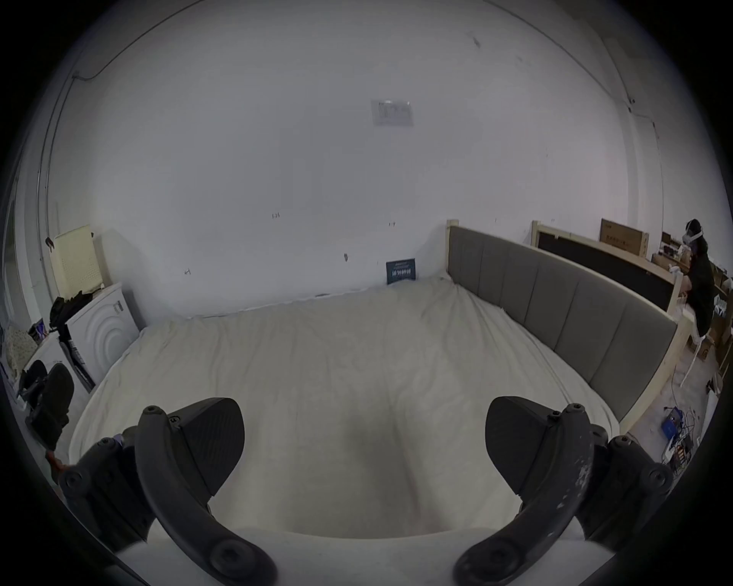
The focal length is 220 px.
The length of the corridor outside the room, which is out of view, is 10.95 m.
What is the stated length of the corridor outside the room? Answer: The stated length of the corridor is 10.95 m.
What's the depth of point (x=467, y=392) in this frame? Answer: approx. 49.2 cm
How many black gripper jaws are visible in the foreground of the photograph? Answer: Two gripper jaws
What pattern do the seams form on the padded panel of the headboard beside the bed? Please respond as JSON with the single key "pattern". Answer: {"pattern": "vertical panels"}
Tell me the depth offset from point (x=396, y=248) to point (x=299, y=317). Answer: approx. -25.5 cm
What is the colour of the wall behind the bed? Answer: The wall behind the bed is white.
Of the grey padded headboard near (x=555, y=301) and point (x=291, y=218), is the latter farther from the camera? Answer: yes
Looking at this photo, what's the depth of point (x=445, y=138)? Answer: approx. 99.1 cm
